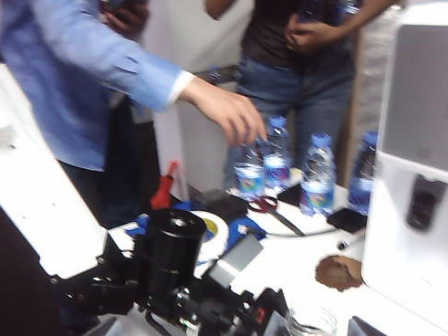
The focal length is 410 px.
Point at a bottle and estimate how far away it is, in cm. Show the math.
Location: (318, 173)
Edges: (315, 212), (322, 132)
Size in pixels = sqrt((322 - 315)^2 + (212 - 132)^2) = 80 px
Actual size: about 15.7 cm
Distance = focal length * actual size / size in pixels = 410 * 15.7 / 80 = 80.5 cm
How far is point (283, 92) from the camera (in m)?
1.174
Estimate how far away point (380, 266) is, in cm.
62.3
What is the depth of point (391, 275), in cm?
62.8
